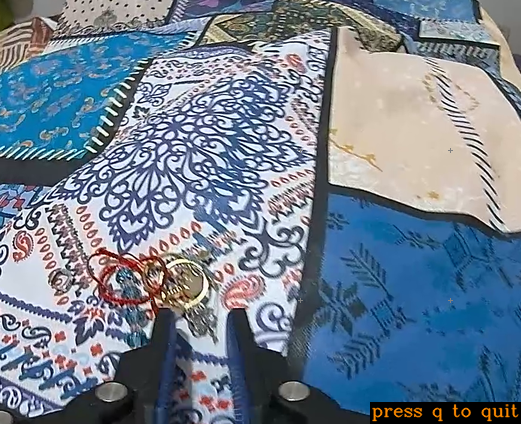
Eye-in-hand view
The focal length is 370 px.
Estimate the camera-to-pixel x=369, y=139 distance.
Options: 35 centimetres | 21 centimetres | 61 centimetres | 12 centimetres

21 centimetres

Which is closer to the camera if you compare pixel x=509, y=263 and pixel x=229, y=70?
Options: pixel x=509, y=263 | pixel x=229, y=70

pixel x=509, y=263

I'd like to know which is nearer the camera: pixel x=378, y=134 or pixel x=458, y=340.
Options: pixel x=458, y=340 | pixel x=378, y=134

pixel x=458, y=340

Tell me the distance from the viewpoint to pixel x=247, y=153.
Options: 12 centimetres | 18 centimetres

18 centimetres

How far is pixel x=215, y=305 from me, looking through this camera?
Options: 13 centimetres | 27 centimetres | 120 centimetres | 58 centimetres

13 centimetres

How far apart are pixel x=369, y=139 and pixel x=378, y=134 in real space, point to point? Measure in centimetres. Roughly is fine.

1 centimetre

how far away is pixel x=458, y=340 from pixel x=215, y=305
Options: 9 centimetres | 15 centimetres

9 centimetres

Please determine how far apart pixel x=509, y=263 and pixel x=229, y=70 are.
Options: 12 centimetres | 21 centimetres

21 centimetres

